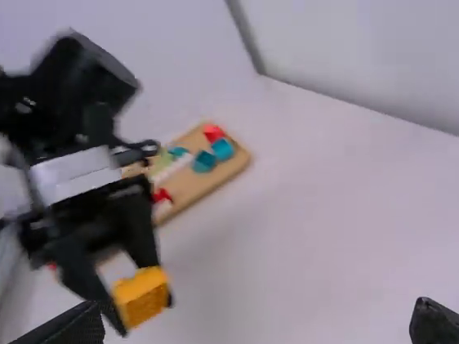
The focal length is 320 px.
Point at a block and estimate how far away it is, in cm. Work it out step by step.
Position in the image: (222, 147)
Opposite edges: (214, 154), (232, 144)
Size in the image = sqrt((232 - 214)^2 + (154 - 144)^2) = 21 px
Physical size: about 3.7 cm
Distance from the camera = focal length * physical size / size in the image = 320 * 3.7 / 21 = 56.4 cm
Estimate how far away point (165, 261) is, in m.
0.44
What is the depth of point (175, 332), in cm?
34.6
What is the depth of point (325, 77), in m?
0.62
